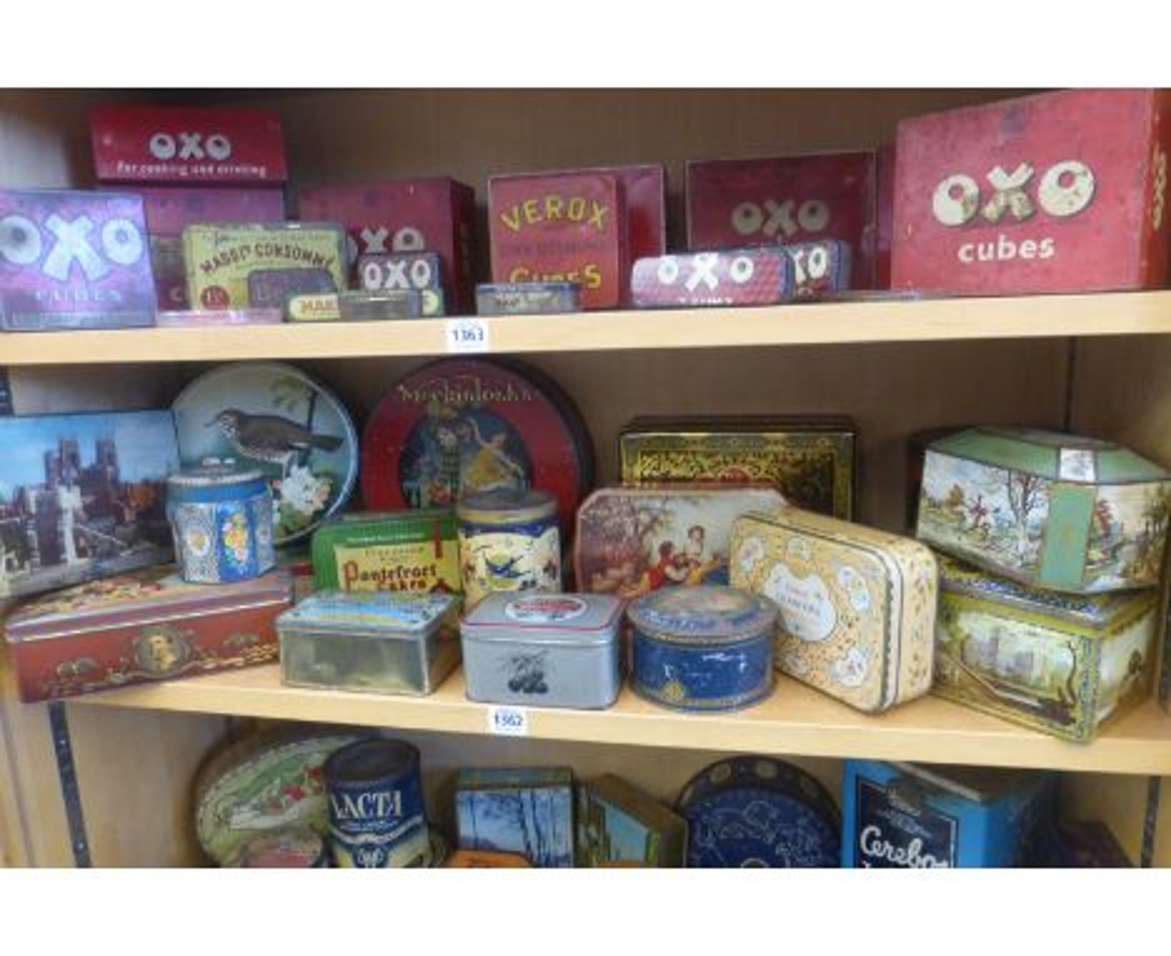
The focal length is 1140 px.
Is it the case that the cream tin with blue lettering near (844,604) lies farther from the camera than the small red tin near (186,146)?
[A] No
[B] Yes
A
Along the camera's optical axis, how much farther is the round tin with bird picture near (273,439) than the surface at (531,304)?
[A] 94mm
[B] 56mm
[C] 157mm
[D] 262mm
D
What's the range from the camera to the rectangular biscuit tin near (746,456)?
[A] 2197mm
[B] 4486mm
[C] 1076mm
[D] 527mm
C
Is the surface at (531,123) nearer than 900mm to the camera or not?
[A] No
[B] Yes
A
Say the depth of the surface at (256,601).
[A] 1058mm
[B] 293mm
[C] 154mm
[D] 557mm
A
Depth estimate for the surface at (464,449), please.
[A] 1197mm
[B] 558mm
[C] 121mm
[D] 260mm
A
Give the 3D distance separating the small red tin near (186,146) and the rectangular biscuit tin near (746,456).
[A] 2803mm
[B] 609mm
[C] 1306mm
B
